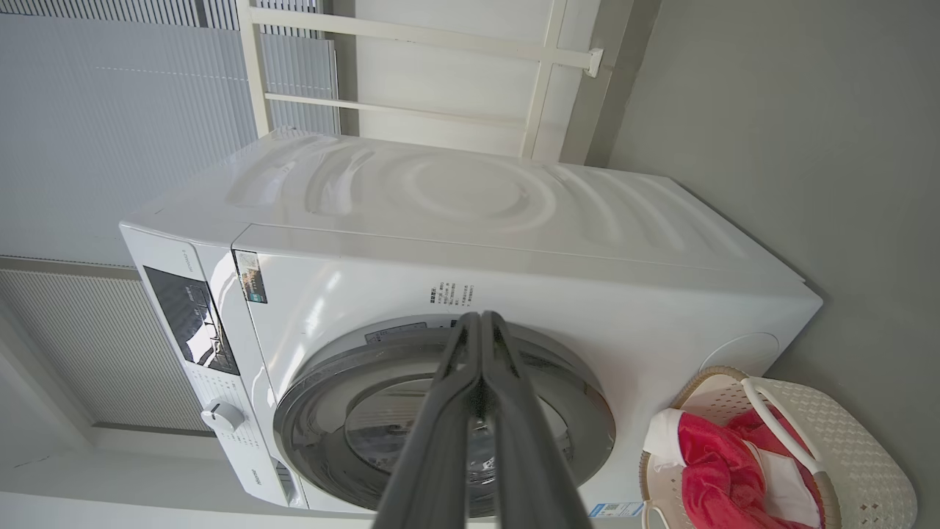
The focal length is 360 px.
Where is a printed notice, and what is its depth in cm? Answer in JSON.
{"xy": [452, 294], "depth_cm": 41.0}
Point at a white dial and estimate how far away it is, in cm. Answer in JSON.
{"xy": [223, 417], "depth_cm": 52.8}
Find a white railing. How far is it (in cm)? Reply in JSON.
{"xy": [461, 42], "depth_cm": 106.4}
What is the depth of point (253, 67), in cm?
102.4
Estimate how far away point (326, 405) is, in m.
0.49
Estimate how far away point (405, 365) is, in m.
0.42
